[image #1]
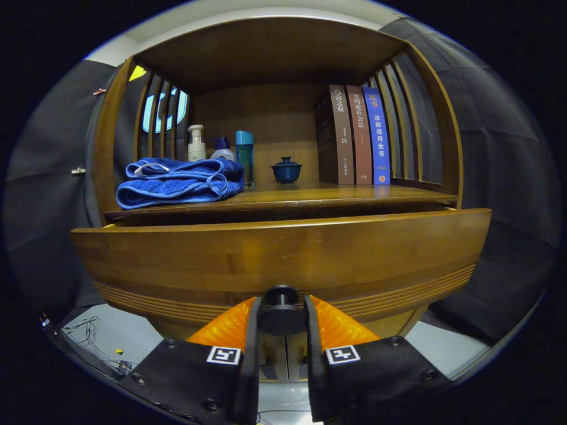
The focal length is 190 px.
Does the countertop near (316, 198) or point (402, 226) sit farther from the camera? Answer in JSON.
{"result": "countertop near (316, 198)"}

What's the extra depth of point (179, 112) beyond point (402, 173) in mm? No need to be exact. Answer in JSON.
{"result_mm": 94}

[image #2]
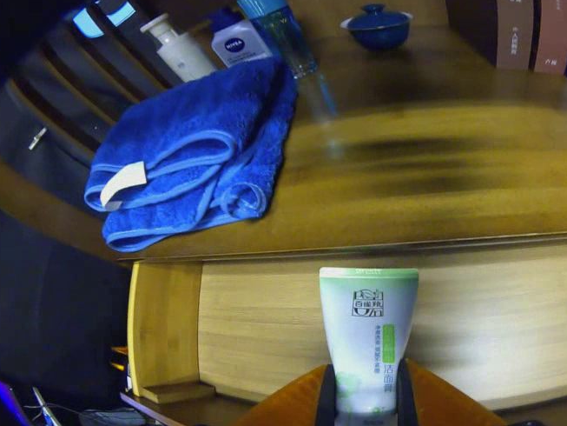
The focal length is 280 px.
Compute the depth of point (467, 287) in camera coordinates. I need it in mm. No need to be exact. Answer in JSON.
{"result_mm": 200}

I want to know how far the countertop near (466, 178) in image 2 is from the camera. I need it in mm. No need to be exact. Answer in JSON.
{"result_mm": 145}

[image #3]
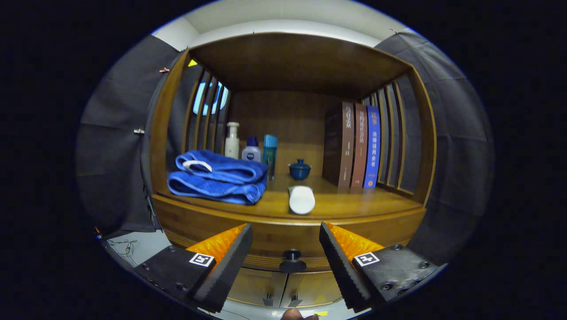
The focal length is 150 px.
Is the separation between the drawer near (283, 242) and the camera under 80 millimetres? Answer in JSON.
{"result": false}

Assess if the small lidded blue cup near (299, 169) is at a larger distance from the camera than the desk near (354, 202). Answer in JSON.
{"result": true}

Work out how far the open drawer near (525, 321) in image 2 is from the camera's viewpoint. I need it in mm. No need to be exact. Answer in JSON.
{"result_mm": 161}

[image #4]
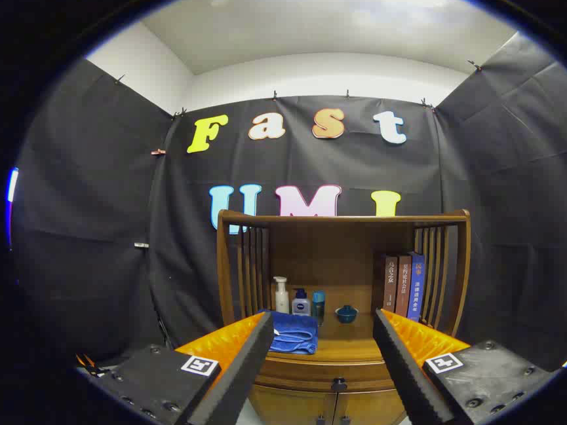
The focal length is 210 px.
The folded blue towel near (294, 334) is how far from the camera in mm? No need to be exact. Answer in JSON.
{"result_mm": 446}

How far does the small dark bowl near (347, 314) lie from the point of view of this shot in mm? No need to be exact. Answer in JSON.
{"result_mm": 576}

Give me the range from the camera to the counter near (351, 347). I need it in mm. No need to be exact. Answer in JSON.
{"result_mm": 422}

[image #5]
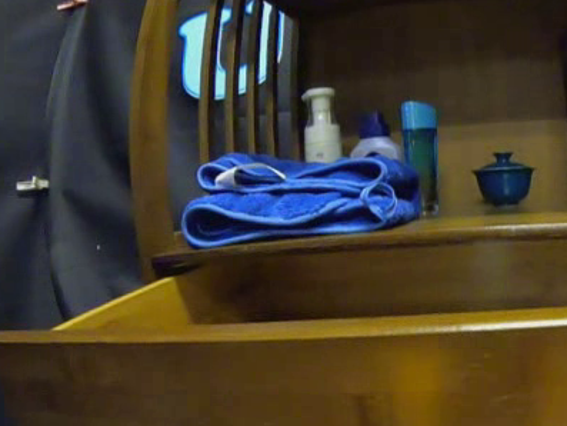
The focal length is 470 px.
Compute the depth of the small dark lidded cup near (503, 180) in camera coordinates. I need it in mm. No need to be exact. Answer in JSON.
{"result_mm": 474}

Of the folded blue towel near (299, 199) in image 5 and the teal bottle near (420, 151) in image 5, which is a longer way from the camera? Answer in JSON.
{"result": "teal bottle"}

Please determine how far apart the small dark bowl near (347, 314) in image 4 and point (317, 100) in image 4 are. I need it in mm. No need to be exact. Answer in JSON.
{"result_mm": 1388}

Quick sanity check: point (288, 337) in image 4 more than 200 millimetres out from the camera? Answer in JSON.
{"result": true}

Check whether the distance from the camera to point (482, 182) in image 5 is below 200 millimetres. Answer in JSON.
{"result": false}

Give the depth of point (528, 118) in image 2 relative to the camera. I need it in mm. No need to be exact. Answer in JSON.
{"result_mm": 143}

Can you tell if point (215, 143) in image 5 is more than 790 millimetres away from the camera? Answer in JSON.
{"result": false}

